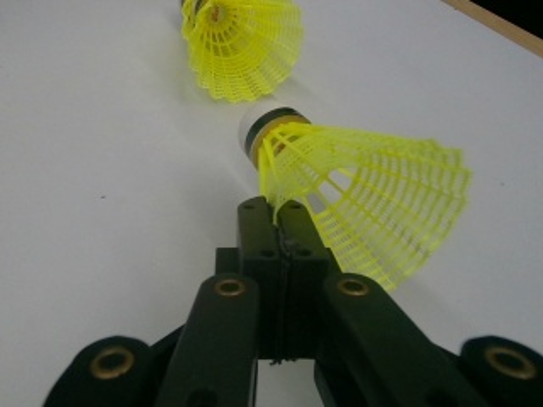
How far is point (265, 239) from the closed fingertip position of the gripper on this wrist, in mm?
28

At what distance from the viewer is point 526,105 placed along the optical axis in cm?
27.7

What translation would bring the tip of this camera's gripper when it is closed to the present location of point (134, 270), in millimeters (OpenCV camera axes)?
(-52, 20, 29)

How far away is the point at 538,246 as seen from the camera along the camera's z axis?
0.196 metres

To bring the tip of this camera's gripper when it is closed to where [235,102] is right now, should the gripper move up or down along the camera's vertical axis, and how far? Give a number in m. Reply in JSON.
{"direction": "up", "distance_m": 0.066}

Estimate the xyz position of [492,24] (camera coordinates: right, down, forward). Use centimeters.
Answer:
(22.7, -18.5, 40.1)

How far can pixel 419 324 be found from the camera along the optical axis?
0.510ft

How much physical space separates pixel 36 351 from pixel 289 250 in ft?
0.325

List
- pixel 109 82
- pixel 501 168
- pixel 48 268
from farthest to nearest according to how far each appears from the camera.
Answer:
pixel 501 168, pixel 109 82, pixel 48 268

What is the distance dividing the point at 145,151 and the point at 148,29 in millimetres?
118

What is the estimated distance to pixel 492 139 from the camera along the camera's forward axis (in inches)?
9.63

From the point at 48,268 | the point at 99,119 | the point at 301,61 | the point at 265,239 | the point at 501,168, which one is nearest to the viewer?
the point at 265,239

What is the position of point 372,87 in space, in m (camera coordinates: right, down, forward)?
(0.067, -0.078, 0.256)

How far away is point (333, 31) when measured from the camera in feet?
0.962

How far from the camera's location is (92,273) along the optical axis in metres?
0.137

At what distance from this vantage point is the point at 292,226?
92 mm

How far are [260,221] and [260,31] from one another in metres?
0.171

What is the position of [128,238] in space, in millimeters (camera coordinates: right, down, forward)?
(-60, 15, 150)

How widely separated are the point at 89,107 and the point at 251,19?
11.2cm

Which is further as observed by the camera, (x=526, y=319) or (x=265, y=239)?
(x=526, y=319)

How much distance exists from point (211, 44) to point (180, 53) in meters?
0.024

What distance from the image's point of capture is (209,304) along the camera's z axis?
6.5cm

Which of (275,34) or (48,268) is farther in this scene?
(275,34)

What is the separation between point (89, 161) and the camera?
0.554ft

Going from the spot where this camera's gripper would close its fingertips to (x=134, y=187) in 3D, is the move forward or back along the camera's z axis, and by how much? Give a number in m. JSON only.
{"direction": "forward", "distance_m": 0.053}

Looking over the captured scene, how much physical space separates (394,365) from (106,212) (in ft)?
0.446
